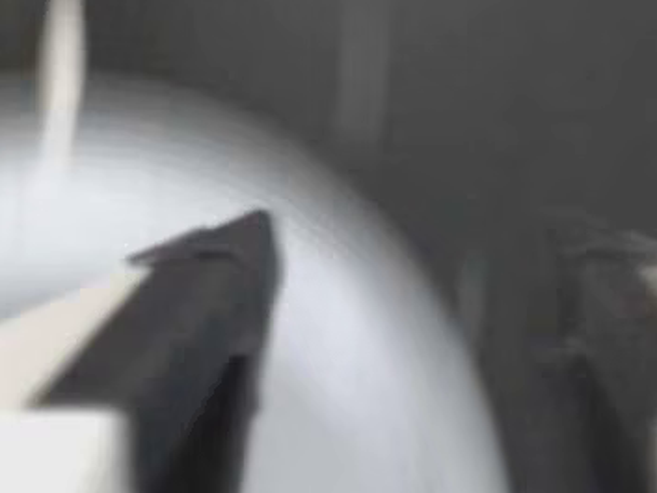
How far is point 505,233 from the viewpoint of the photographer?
1.437ft

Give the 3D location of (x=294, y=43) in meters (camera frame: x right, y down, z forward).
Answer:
(-0.012, -0.076, 0.443)

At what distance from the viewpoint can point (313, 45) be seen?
446mm

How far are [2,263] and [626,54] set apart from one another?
27.0cm

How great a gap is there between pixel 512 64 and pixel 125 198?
174mm

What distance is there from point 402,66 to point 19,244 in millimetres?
165

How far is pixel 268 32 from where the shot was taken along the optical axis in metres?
0.442

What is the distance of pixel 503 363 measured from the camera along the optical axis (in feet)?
1.349

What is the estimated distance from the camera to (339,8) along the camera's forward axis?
17.95 inches

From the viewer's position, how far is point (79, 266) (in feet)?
1.215

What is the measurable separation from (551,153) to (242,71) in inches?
4.89

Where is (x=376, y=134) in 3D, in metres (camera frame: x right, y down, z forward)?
(0.018, -0.041, 0.437)

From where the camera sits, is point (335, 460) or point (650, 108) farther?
point (650, 108)

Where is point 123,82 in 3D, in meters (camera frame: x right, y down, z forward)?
(-0.071, -0.057, 0.415)

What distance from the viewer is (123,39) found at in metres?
0.422

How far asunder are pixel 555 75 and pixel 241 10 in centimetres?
13.0

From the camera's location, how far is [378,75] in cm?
44.9

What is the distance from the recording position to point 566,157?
0.461 m

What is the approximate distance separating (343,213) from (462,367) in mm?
68
